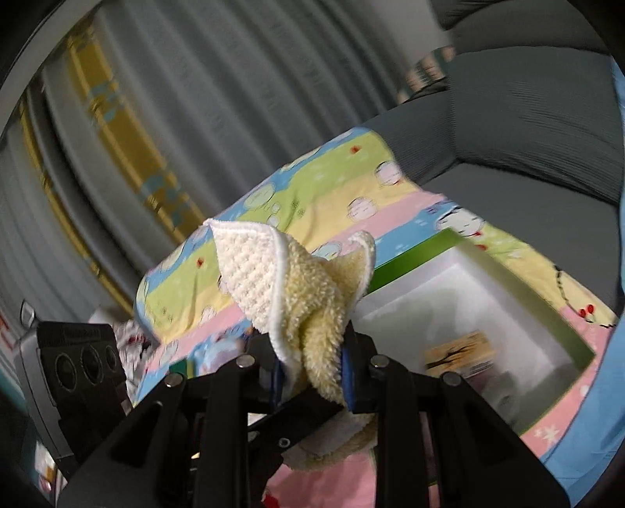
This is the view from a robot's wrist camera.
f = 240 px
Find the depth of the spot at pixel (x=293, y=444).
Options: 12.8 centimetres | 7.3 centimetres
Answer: 7.3 centimetres
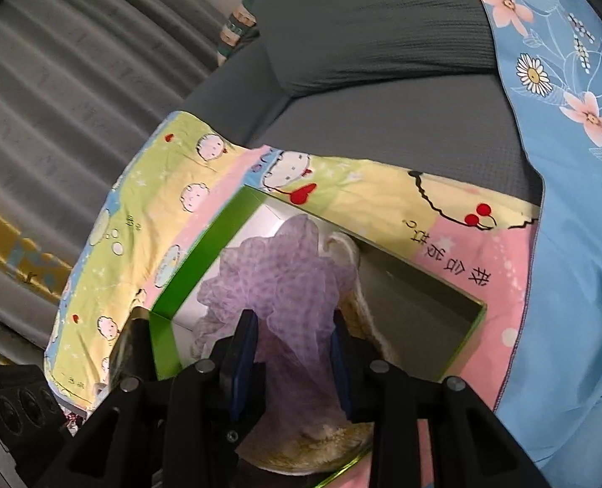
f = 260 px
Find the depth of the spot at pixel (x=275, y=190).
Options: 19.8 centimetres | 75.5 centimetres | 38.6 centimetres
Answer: 38.6 centimetres
